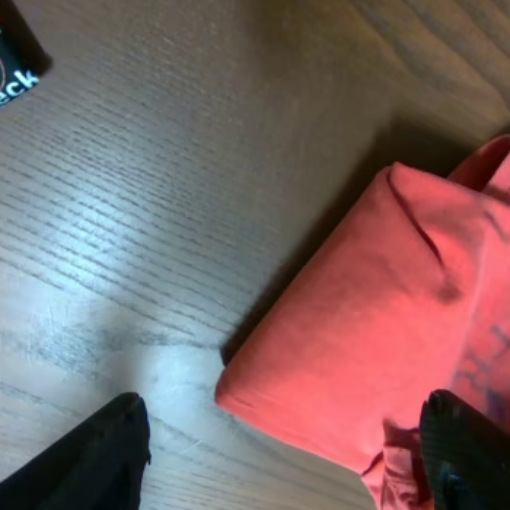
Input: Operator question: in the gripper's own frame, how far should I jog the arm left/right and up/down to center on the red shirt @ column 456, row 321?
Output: Right by 8.4 centimetres, down by 6.2 centimetres
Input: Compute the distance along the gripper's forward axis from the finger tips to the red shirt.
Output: About 12.2 centimetres
